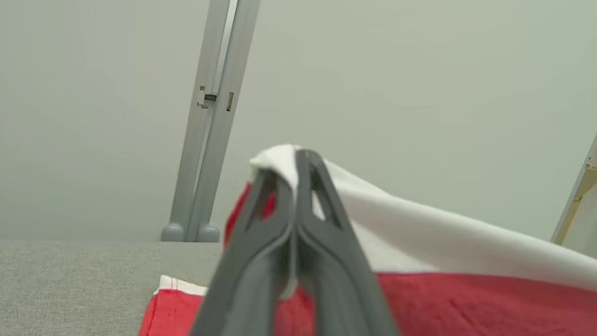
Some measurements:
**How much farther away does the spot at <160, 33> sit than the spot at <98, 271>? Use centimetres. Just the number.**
25.4

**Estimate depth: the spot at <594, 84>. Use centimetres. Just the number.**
110.5

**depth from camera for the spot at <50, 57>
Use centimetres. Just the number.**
62.9

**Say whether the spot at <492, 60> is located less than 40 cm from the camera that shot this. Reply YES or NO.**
NO.

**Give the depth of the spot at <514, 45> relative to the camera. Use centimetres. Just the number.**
95.9

